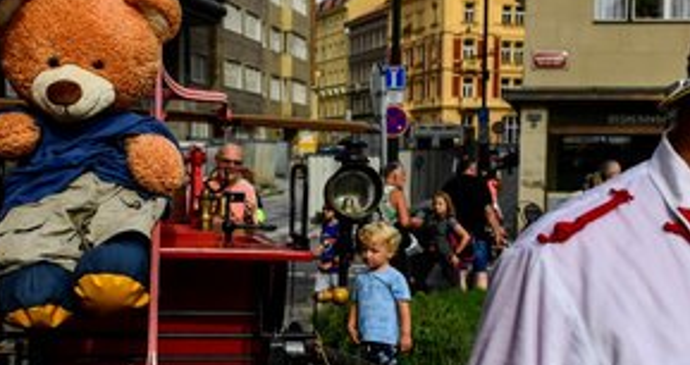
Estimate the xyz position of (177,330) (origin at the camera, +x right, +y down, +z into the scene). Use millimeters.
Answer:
(-633, 562, 3926)

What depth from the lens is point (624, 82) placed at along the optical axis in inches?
901

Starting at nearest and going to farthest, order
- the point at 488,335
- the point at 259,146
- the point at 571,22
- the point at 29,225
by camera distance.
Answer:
the point at 488,335 < the point at 29,225 < the point at 571,22 < the point at 259,146

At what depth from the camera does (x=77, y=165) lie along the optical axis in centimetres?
367

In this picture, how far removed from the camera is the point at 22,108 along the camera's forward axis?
13.0 feet

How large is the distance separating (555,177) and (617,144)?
158cm

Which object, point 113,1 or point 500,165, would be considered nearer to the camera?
point 113,1

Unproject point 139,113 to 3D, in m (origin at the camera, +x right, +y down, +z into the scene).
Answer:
(-0.79, -0.26, 3.98)

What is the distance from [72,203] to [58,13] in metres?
0.75

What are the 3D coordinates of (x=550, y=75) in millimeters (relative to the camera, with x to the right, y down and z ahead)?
(4583, -2394, 23063)

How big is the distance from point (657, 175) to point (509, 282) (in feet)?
1.03

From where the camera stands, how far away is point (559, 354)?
142 centimetres

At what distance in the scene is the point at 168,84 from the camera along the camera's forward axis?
4145mm

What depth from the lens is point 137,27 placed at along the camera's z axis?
3919 millimetres

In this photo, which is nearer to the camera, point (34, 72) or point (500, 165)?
point (34, 72)

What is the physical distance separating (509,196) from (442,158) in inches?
194

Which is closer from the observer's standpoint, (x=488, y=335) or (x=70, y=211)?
(x=488, y=335)

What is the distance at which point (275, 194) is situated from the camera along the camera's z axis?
98.4 ft

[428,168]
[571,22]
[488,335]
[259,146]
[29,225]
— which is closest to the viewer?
[488,335]

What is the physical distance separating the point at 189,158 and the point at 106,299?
1929 millimetres

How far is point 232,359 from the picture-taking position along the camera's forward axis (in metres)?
3.99

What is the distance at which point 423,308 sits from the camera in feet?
30.8

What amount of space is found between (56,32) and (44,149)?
44 cm
